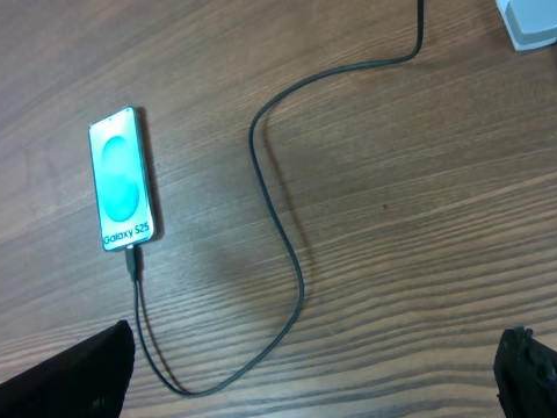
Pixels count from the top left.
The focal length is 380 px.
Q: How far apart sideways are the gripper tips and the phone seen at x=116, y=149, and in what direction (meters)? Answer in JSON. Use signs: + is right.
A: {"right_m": -0.215}
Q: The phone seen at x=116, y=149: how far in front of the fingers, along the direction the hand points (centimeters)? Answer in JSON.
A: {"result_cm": 31.8}
